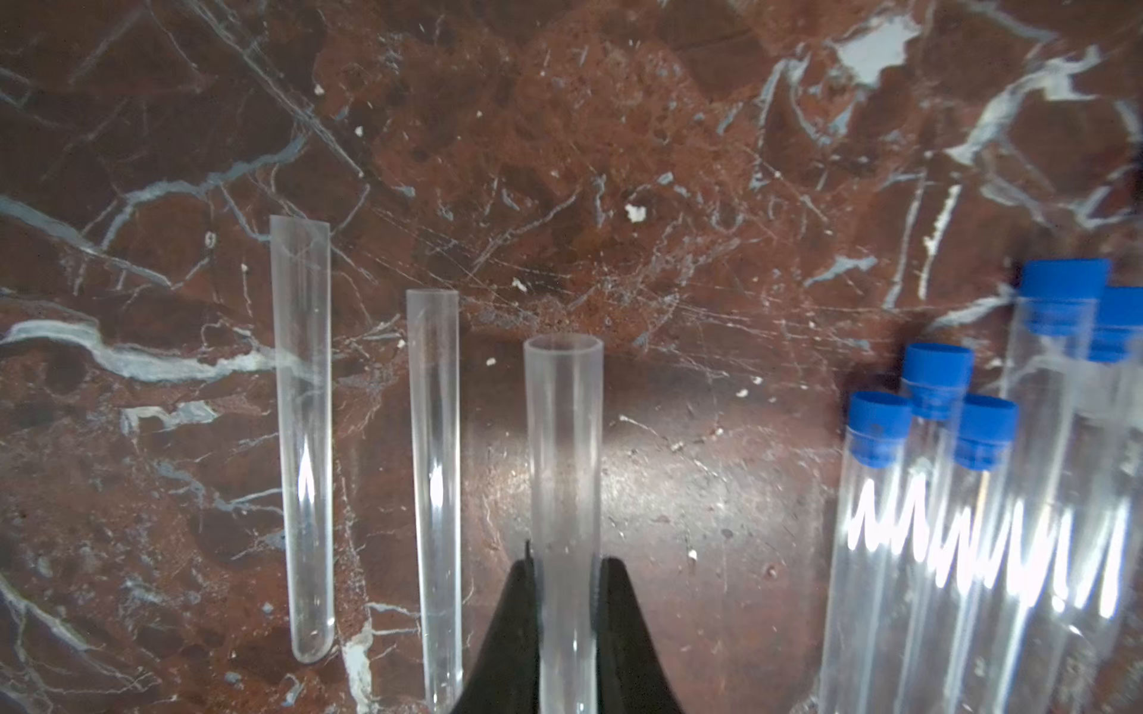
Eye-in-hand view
[request] Grasp planning: width of the test tube at pixel column 299, row 239?
[reply] About 0.8 inches
[request] What is the length of the blue cap at pixel column 878, row 415 at its widest or tallest, whichever is longer?
[reply] About 0.8 inches
[request] how long the test tube at pixel column 299, row 239 is?
[reply] About 6.3 inches
[request] How far does the test tube at pixel column 299, row 239 lie from the point of view of this shot?
[reply] About 4.9 inches
[request] How far away from the viewer does the blue cap at pixel column 878, row 415 sit?
[reply] About 4.7 inches
[request] real length of the blue stopper at pixel column 990, row 415?
[reply] About 0.8 inches
